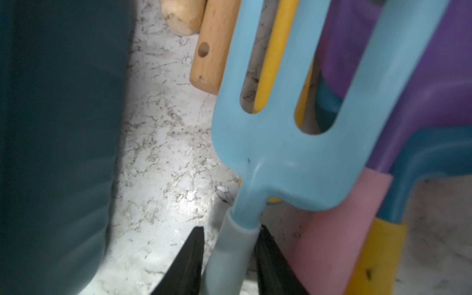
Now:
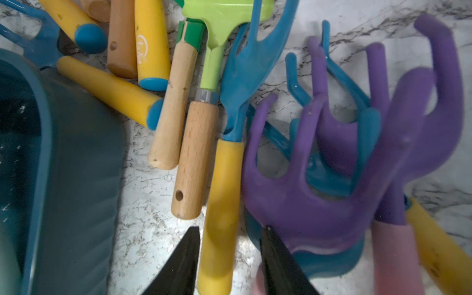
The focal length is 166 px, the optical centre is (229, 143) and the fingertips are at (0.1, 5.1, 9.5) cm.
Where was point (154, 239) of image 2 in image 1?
[169, 140]
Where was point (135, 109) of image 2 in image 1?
out of view
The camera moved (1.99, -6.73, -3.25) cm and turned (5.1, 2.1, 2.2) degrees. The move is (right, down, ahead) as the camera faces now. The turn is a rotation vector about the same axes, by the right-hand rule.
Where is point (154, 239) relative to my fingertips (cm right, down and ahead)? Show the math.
Same point in image 1: (169, 140)
Lens distortion: small, but non-square pixels can throw off triangulation
Depth: about 14.3 cm
Right of the camera: about -6.4 cm
Down from the camera: about 7.7 cm
Offset = (right, down, depth) - fingertips = (-6.4, 7.7, 14.3) - (0.1, 5.1, 9.5) = (-6.5, 2.6, 4.8) cm
Would the fingertips close on that exact spot? no
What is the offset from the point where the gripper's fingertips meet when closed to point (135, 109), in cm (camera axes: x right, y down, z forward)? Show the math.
Same point in image 1: out of view, so can't triangulate
Depth: about 12.4 cm
Right of the camera: about -7.0 cm
Down from the camera: about -2.3 cm
Offset = (right, down, depth) - fingertips = (-7.0, -2.3, 12.4) - (0.1, 5.1, 9.5) = (-7.1, -7.4, 2.9) cm
Would the fingertips close on that exact spot? no
